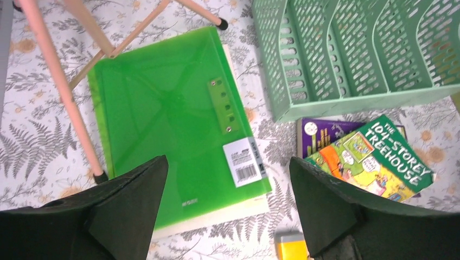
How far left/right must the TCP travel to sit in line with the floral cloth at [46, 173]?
30.0 centimeters to the left
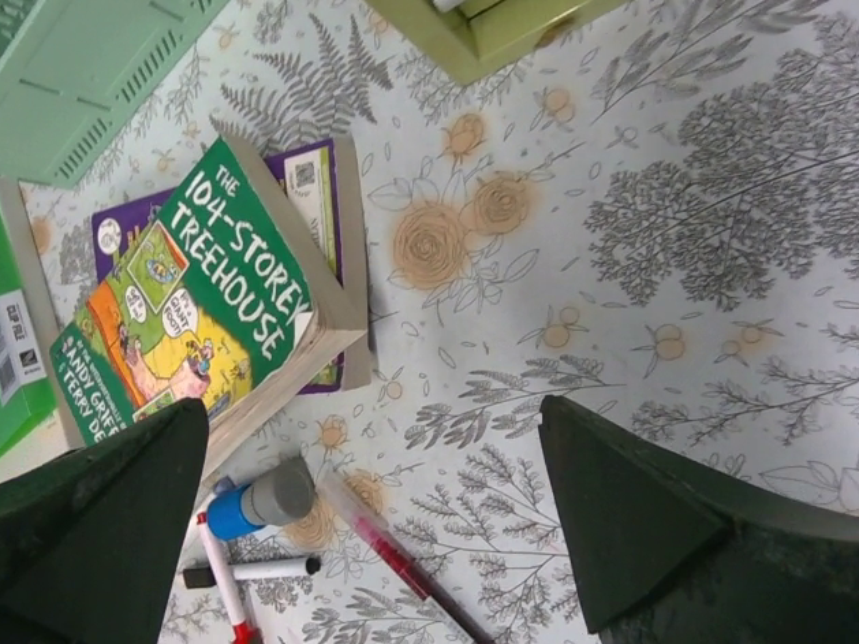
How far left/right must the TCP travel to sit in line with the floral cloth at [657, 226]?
12.0 centimeters to the right
